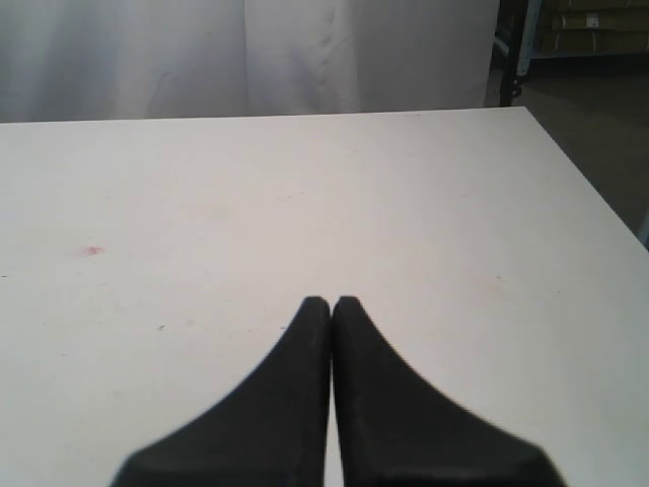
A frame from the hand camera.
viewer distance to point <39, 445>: 29.5 centimetres
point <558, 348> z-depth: 34.4 centimetres
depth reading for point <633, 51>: 287.5 centimetres
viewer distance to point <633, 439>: 28.9 centimetres
